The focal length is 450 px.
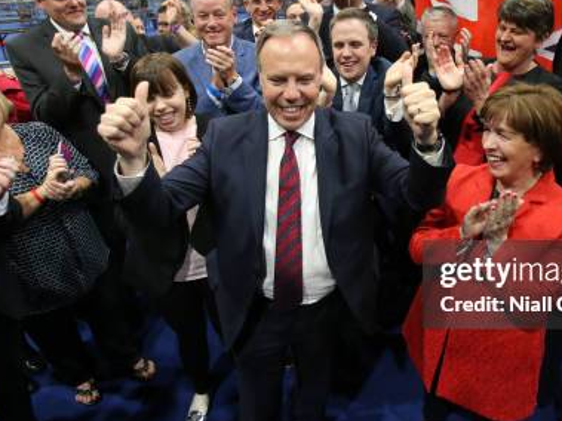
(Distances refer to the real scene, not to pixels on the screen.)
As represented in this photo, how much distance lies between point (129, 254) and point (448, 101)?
167 cm

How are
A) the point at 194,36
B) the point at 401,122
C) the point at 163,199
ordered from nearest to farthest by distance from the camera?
the point at 163,199
the point at 401,122
the point at 194,36

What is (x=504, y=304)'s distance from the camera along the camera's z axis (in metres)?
1.63

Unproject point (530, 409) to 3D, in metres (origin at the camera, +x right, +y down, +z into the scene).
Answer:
(1.02, 0.81, 1.74)

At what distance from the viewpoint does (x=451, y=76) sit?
169 cm

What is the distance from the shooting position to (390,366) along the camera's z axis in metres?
2.85

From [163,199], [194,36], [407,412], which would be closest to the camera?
[163,199]

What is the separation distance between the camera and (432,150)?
1289 millimetres

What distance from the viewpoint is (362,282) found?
179cm

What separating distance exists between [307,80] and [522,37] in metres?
1.29

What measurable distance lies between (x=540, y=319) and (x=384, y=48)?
84.8 inches

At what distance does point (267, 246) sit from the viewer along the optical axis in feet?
5.75

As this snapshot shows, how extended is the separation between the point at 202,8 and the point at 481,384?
8.34 feet

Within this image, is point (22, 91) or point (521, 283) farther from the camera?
point (22, 91)

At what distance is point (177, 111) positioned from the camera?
2162 mm

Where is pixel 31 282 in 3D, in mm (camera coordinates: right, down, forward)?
(-1143, 332, 2288)

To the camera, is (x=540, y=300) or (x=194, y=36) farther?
(x=194, y=36)

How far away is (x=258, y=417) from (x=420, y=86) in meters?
1.59

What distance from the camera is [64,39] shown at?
254cm

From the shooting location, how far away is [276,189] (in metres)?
1.68

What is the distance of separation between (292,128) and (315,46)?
0.29 m

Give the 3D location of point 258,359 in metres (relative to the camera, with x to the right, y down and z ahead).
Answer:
(-0.08, 0.62, 1.94)

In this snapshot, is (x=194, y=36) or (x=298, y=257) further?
(x=194, y=36)
